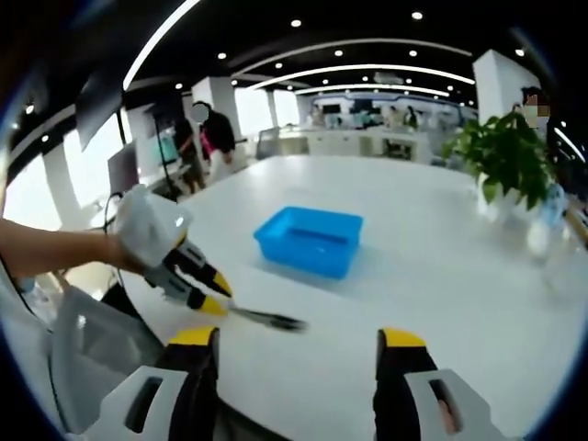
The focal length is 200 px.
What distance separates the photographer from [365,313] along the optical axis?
24.1 cm

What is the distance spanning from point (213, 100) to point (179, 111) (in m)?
2.305

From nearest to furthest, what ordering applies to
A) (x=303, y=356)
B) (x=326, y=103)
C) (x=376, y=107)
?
(x=303, y=356) → (x=376, y=107) → (x=326, y=103)

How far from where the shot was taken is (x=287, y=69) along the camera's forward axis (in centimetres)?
355.4

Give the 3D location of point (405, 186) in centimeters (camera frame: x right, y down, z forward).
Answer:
(38.6, -16.4, 60.0)

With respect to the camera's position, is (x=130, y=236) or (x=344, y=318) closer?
(x=130, y=236)

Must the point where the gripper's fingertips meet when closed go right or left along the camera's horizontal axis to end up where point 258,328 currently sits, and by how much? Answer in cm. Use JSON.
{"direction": "left", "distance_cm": 5.6}

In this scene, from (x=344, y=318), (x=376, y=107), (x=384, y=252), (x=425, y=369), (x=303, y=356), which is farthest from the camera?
(x=376, y=107)

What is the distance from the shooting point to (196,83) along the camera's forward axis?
278.5 centimetres

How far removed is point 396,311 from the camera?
0.231 meters

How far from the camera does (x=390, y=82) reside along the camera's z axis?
324.1 centimetres

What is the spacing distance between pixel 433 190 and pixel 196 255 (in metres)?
0.723

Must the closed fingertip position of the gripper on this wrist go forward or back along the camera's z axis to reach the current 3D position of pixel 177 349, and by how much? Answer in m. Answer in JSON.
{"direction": "back", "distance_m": 0.031}

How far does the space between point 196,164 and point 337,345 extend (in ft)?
8.816

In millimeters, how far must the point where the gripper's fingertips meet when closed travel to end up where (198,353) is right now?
75

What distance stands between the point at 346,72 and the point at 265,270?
18.072ft

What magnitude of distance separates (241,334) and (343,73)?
226.84 inches

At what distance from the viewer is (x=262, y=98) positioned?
4356 millimetres

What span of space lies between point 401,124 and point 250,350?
494.9 cm

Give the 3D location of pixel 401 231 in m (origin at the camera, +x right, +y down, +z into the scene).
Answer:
(0.233, -0.002, 0.387)

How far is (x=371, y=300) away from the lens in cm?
25.7

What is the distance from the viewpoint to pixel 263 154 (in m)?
2.187

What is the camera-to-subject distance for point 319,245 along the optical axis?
37.9 cm

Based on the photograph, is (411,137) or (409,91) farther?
(409,91)

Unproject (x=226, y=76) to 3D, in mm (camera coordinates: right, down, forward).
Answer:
(-1526, -3396, 2993)

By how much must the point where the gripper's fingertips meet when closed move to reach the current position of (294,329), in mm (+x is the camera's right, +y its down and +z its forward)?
(-7, 66, 110)

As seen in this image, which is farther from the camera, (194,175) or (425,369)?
(194,175)
